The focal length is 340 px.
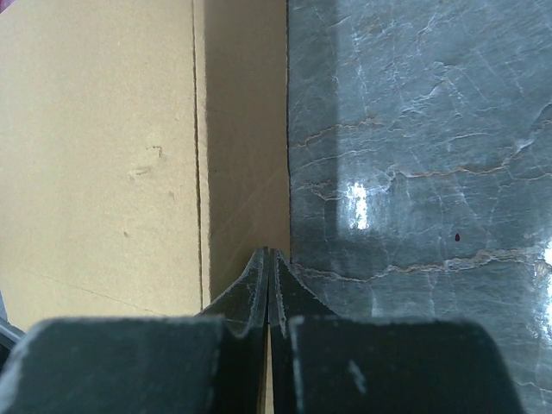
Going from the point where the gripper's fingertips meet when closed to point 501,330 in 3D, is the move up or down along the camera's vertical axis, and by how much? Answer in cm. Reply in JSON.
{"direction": "down", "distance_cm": 2.6}

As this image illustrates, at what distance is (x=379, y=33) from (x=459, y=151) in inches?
2.45

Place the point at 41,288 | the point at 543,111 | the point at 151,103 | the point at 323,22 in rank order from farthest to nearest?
the point at 41,288
the point at 323,22
the point at 151,103
the point at 543,111

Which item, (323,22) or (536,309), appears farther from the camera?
(323,22)

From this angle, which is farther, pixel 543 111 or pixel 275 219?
pixel 275 219

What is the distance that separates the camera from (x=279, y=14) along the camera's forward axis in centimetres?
16.5

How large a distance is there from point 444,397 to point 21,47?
0.927 ft

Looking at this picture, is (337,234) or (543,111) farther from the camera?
(337,234)

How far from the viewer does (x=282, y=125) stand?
17.0 centimetres

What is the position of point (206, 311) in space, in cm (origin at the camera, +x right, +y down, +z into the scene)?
(-1.7, 2.6, 8.3)

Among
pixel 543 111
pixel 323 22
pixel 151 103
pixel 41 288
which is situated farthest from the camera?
pixel 41 288

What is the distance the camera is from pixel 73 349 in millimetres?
32

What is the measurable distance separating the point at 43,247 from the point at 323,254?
0.579 ft

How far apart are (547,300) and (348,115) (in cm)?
10.6

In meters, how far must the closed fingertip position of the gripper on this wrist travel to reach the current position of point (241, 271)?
0.016

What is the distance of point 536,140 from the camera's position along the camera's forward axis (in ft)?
0.385

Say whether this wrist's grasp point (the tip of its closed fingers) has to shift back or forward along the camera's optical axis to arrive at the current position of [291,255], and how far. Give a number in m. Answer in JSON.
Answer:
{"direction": "forward", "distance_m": 0.030}

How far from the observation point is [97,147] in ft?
0.549

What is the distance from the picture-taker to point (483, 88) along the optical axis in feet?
0.412

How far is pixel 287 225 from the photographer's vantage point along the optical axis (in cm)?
17.6

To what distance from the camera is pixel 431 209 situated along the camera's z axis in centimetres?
13.9

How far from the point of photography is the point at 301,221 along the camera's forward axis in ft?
0.574

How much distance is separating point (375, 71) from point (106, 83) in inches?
4.97

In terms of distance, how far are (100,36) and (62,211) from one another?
98mm

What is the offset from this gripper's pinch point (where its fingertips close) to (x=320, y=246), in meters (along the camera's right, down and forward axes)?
(0.025, -0.001, 0.021)

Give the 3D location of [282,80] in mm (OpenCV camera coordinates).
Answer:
(4, -64, 169)

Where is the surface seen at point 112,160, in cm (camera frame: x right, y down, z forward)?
(-7.8, -2.3, 16.1)
